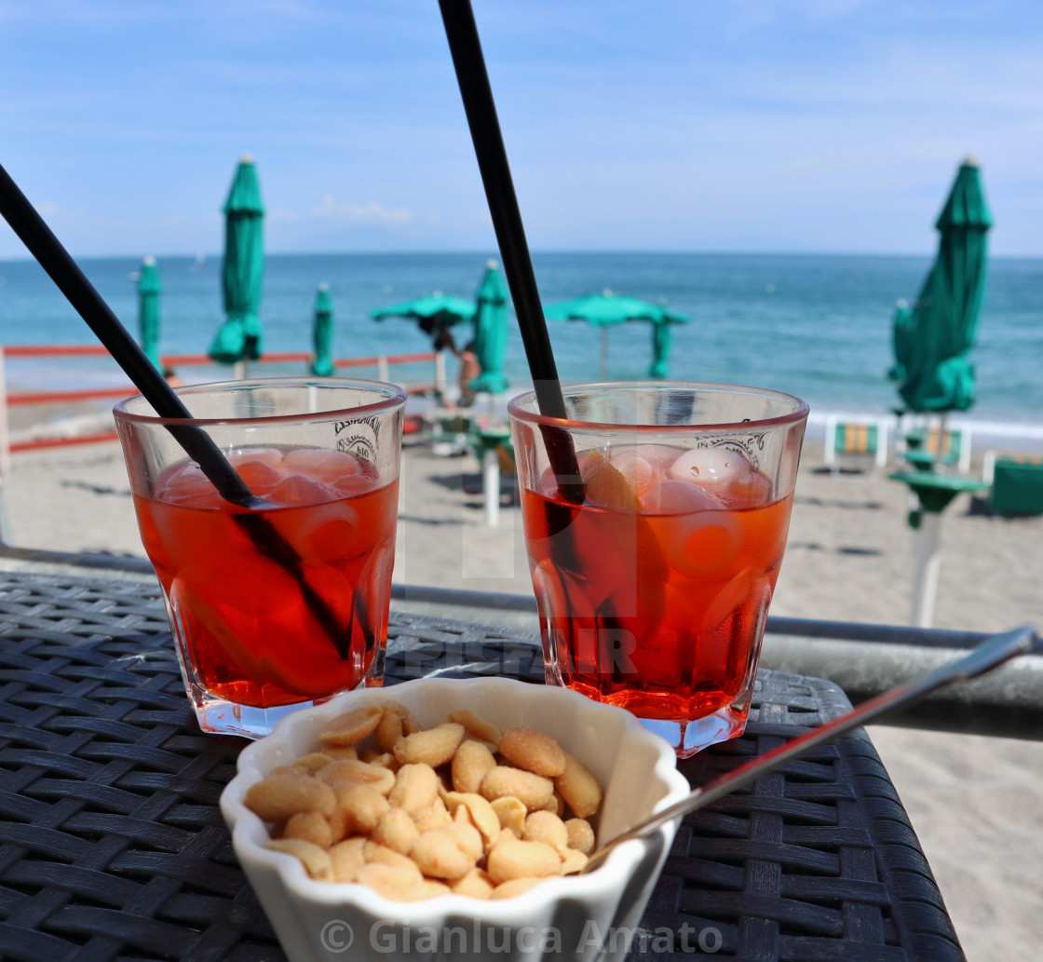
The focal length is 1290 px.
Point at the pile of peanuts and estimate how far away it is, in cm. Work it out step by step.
Pixel: (432, 805)
Edge pixels: (248, 798), (594, 814)
Size in the image = sqrt((594 - 248)**2 + (814 - 798)**2) = 346 px
Real size ~ 8.1 cm
Depth = focal length * real size / size in the image = 1290 * 8.1 / 346 = 30.2 cm
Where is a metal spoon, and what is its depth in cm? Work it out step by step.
Pixel: (832, 731)
Edge pixels: (578, 873), (1035, 629)
Size in the image = sqrt((1035 - 578)**2 + (873 - 629)**2) = 518 px
Real size ~ 11.1 cm
Depth = focal length * real size / size in the image = 1290 * 11.1 / 518 = 27.6 cm
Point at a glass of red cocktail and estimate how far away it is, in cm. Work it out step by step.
Pixel: (659, 545)
Edge pixels: (656, 382), (681, 754)
Size in the image = sqrt((681 - 656)**2 + (754 - 382)**2) = 373 px
Real size ~ 9.6 cm
Depth = focal length * real size / size in the image = 1290 * 9.6 / 373 = 33.2 cm
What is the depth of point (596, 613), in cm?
33.5
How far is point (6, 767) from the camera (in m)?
0.334
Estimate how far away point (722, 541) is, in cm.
33.0
